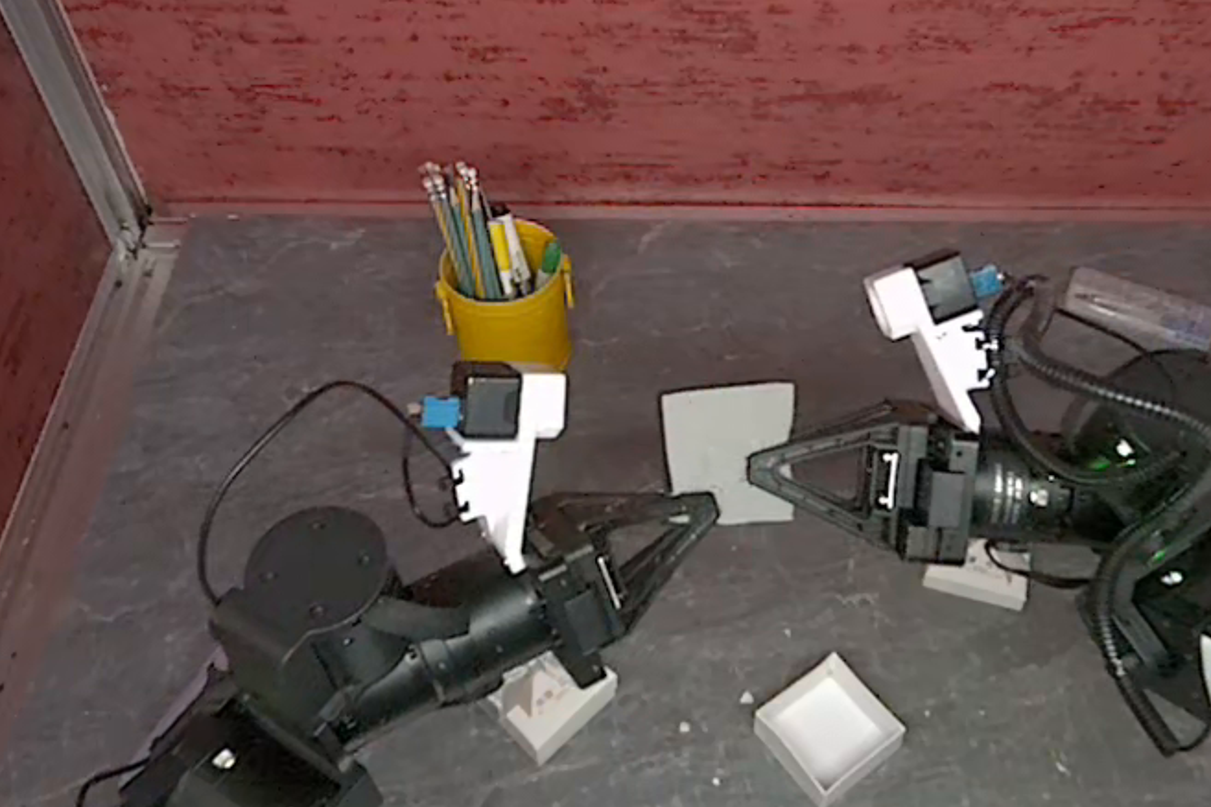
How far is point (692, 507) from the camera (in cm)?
65.1
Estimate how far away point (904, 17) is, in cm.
109.2
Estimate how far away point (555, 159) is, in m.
1.223
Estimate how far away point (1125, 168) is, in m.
1.225
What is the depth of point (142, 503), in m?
1.039
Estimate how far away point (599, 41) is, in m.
1.109
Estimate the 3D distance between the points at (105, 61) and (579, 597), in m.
0.802
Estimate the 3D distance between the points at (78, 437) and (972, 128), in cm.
81.3
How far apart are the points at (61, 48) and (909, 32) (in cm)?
70.2
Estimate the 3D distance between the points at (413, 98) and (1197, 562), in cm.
78.6
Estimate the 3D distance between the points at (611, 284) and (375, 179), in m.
0.248
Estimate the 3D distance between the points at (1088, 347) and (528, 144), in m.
0.526
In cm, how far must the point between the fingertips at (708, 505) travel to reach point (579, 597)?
9.8
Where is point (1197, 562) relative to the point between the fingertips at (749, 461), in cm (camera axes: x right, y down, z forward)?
21.7, 4.8, -1.8
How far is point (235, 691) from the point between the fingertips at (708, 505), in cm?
23.3
